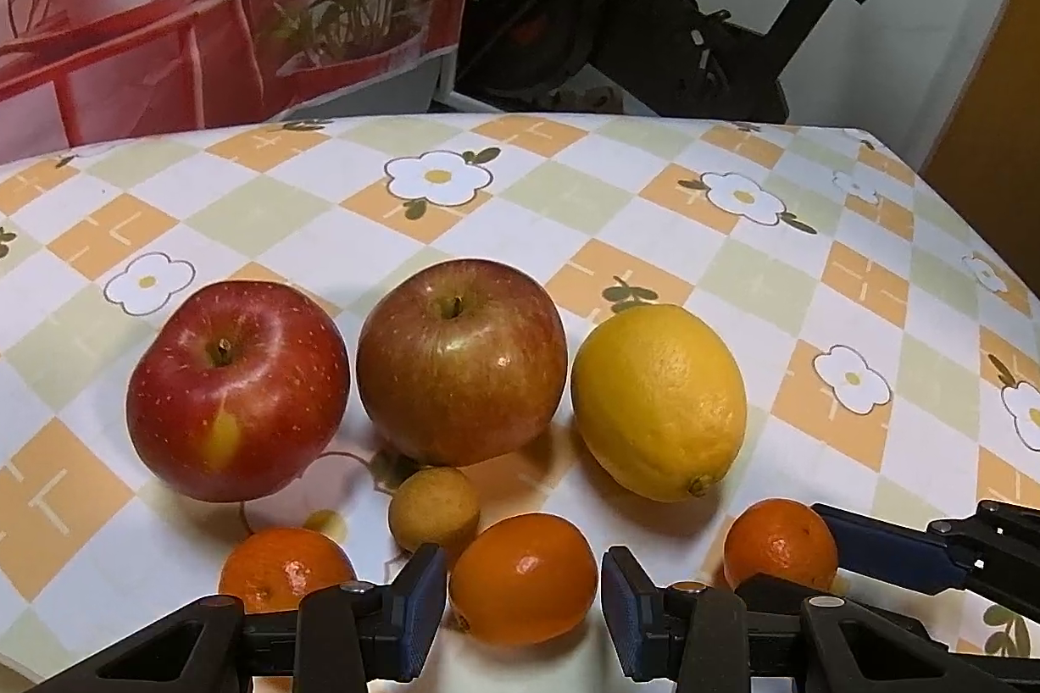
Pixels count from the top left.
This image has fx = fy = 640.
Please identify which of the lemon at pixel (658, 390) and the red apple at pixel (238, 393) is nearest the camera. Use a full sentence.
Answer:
Between the lemon at pixel (658, 390) and the red apple at pixel (238, 393), the one more in the foreground is the red apple.
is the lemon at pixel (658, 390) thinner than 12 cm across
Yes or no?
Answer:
yes
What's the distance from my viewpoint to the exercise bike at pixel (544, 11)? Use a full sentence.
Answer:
The camera sees the exercise bike at pixel (544, 11) at a depth of 1.075 m.
